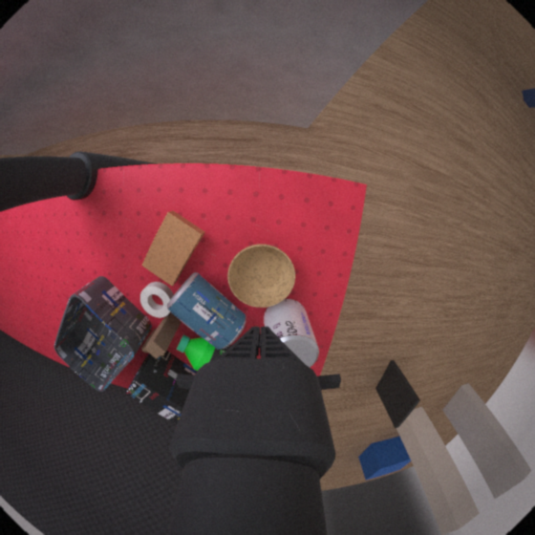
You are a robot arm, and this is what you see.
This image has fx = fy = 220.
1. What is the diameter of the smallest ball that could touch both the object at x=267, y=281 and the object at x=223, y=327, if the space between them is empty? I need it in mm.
15
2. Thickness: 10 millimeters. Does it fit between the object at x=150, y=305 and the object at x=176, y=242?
Yes
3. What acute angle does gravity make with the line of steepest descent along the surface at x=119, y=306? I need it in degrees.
0
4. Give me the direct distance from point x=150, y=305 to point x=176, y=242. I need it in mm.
135
